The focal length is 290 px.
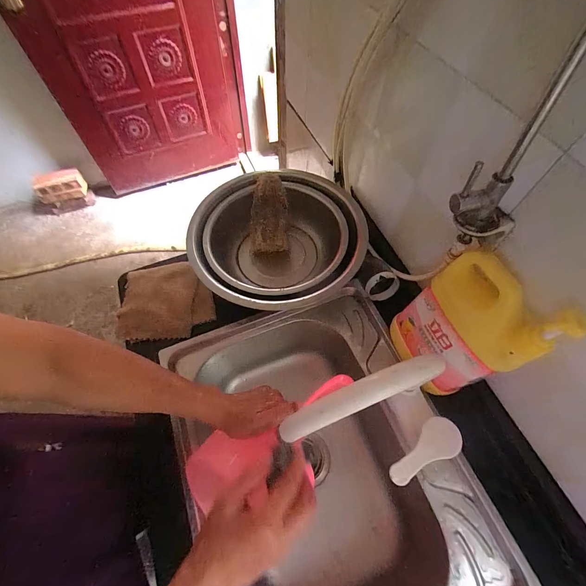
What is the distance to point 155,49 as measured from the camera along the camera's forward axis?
1.178m

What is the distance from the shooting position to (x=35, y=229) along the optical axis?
4.981 ft

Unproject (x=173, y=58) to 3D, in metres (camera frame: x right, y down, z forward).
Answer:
(-0.488, -0.951, 1.190)

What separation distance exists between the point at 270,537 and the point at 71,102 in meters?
1.697

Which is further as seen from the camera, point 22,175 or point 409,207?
point 22,175

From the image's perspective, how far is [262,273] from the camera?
2.085 ft

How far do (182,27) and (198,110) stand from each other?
374 millimetres

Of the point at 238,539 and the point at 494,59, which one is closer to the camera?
the point at 238,539

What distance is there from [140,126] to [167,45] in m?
0.376

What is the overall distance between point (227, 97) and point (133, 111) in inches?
17.03

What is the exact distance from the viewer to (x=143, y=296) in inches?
22.49

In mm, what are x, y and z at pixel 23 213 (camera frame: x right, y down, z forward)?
(-1406, -409, 1498)

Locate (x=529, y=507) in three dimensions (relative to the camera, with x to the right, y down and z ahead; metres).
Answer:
(0.333, 0.303, 0.416)

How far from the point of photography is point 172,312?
0.565 metres

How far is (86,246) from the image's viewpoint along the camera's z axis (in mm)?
1550

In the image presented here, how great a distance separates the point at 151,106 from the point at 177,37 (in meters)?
0.306

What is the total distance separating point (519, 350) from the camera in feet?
1.114

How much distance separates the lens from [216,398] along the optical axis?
14.79 inches

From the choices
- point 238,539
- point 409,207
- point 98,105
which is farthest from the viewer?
point 98,105

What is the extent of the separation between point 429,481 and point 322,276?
0.364 meters

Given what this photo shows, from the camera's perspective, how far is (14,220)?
1.494 m

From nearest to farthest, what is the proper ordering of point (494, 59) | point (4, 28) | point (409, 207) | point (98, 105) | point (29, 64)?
1. point (494, 59)
2. point (409, 207)
3. point (4, 28)
4. point (29, 64)
5. point (98, 105)

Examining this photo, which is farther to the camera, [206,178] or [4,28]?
[206,178]
